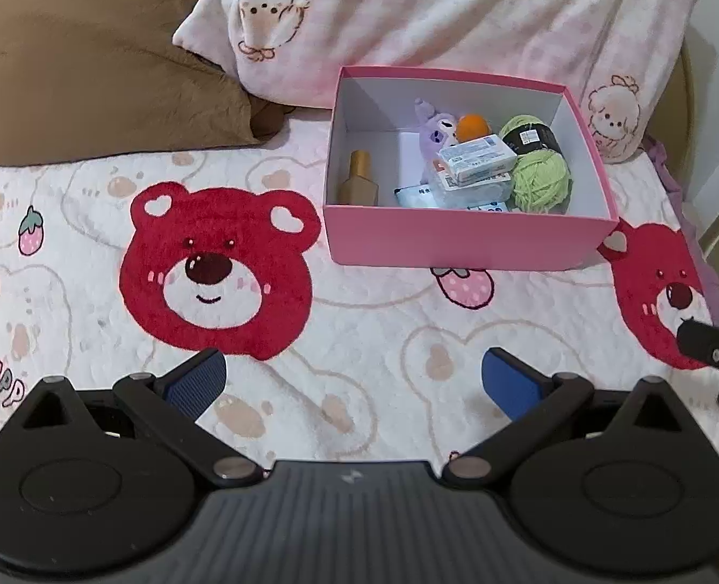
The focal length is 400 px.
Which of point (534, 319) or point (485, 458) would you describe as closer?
point (485, 458)

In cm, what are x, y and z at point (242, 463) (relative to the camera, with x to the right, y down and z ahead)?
(-2.0, 3.1, 6.5)

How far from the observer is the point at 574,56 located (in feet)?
1.26

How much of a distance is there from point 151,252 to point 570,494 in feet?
1.51

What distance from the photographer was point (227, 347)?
1.218 feet

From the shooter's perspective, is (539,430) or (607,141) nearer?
(539,430)

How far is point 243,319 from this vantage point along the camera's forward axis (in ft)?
1.27

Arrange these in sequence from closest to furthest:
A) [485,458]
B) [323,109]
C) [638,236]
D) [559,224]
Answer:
[485,458] → [559,224] → [638,236] → [323,109]

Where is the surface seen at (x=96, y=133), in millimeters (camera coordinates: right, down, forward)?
(-369, -216, 444)

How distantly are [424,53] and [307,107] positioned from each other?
18.8cm

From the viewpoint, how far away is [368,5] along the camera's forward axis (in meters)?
0.37

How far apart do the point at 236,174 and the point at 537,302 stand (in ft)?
1.24

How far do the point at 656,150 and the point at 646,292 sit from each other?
276 mm

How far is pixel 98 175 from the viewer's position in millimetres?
465

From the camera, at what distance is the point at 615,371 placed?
359 mm

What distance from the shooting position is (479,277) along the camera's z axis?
1.362ft

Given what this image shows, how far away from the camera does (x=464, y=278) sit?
0.42m

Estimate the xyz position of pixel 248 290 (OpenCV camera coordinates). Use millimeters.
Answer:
(-113, 0, 401)

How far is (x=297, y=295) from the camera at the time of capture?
1.323ft

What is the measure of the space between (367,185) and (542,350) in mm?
253

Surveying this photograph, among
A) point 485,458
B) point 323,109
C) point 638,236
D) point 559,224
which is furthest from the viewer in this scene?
point 323,109

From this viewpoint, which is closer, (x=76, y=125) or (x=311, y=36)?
(x=311, y=36)

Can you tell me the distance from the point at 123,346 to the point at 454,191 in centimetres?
38.4
